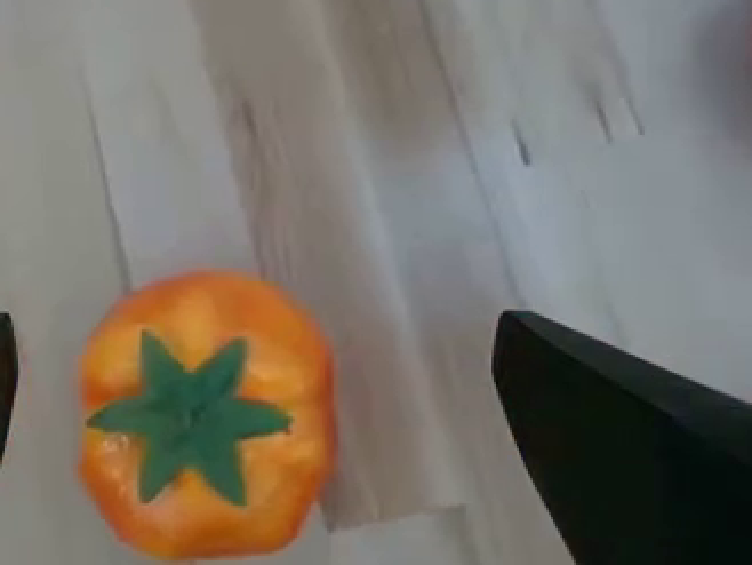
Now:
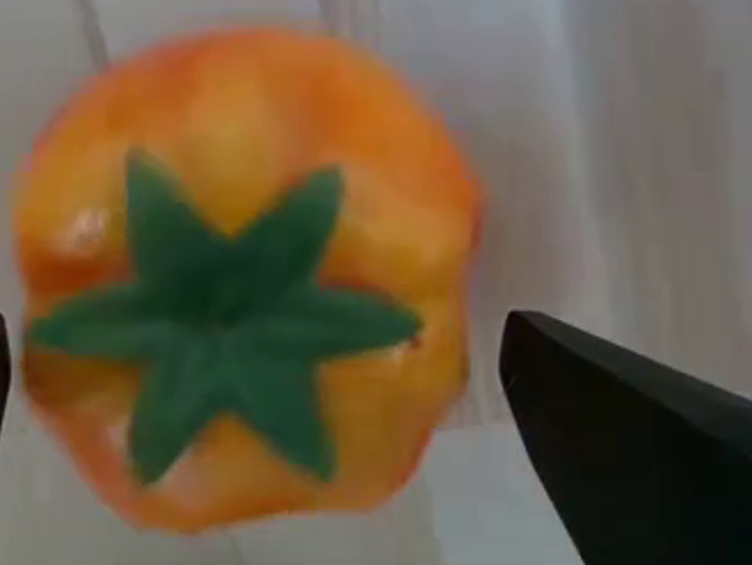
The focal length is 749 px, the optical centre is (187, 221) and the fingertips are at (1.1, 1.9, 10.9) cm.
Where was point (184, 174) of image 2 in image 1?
[169, 341]
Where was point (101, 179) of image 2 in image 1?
[128, 345]
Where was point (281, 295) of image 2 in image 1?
[217, 402]
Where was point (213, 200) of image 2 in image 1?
[183, 354]
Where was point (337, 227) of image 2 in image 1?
[246, 367]
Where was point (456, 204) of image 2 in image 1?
[312, 359]
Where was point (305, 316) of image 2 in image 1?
[229, 414]
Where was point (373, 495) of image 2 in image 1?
[277, 531]
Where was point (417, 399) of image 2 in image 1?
[292, 465]
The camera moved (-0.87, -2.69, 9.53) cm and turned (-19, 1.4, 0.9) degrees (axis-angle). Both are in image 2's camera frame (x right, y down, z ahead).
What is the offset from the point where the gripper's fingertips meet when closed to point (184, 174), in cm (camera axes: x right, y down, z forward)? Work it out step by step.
Same point in image 1: (169, 341)
Lens distortion: small
Corrected for the turn = (169, 341) rotated by (19, -1.4, -0.9) degrees = (150, 91)
Parallax in y = 91 - 174 = -83 px
Pixels from centre = 91 - 221 = -130 px
Depth = (focal length * move down - pixels from centre * move ahead) / parallax = (749 * (-2.69) - (-130) * 9.53) / (-83) = (-2014.81 - (-1238.9)) / (-83) = -775.91 / (-83) = 9.3 cm
Right of the camera = (x - centre x) * depth / focal length = (184 - 187) * 9.3 / 749 = 0.0 cm
Down from the camera = (y - centre y) * depth / focal length = (174 - 221) * 9.3 / 749 = -0.6 cm
From the fingertips = (right, down, depth) - fingertips = (0.0, -0.6, 9.3) - (1.1, 1.9, 10.9) = (-1.1, -2.5, -1.6) cm
Between the fingers? no
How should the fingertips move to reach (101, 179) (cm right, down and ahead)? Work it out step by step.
Same point in image 1: (128, 345)
Lens distortion: small
Corrected for the turn = (128, 345) rotated by (19, -1.4, -0.9) degrees = (109, 95)
Parallax in y = 95 - 179 = -84 px
Pixels from centre = 95 - 221 = -126 px
Depth = (focal length * move down - pixels from centre * move ahead) / parallax = (749 * (-2.69) - (-126) * 9.53) / (-84) = (-2014.81 - (-1200.78)) / (-84) = -814.03 / (-84) = 9.7 cm
Right of the camera = (x - centre x) * depth / focal length = (101 - 187) * 9.7 / 749 = -1.1 cm
Down from the camera = (y - centre y) * depth / focal length = (179 - 221) * 9.7 / 749 = -0.5 cm
From the fingertips = (right, down, depth) - fingertips = (-1.1, -0.5, 9.7) - (1.1, 1.9, 10.9) = (-2.2, -2.4, -1.2) cm
Between the fingers? no
